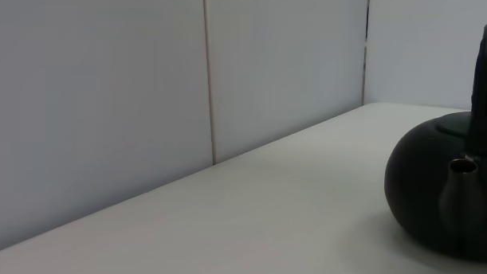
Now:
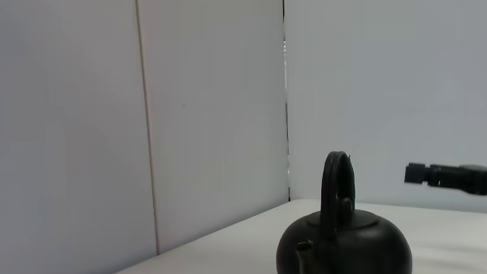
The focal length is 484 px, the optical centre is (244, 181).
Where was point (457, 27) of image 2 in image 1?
out of view
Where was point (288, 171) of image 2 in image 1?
[365, 68]
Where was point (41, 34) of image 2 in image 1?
out of view
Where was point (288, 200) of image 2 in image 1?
[362, 103]
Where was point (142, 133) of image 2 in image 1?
[197, 5]
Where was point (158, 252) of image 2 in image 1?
[214, 161]
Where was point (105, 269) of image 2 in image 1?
[153, 180]
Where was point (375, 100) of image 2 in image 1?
out of view
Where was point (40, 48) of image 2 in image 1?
out of view
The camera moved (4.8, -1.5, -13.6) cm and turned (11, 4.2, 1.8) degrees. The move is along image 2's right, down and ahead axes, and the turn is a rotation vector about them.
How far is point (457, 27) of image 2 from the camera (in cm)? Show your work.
In image 1: out of view, so can't triangulate
Depth ≈ 79.5 cm
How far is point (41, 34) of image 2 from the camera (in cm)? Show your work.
In image 1: out of view, so can't triangulate
Depth ≈ 52.2 cm
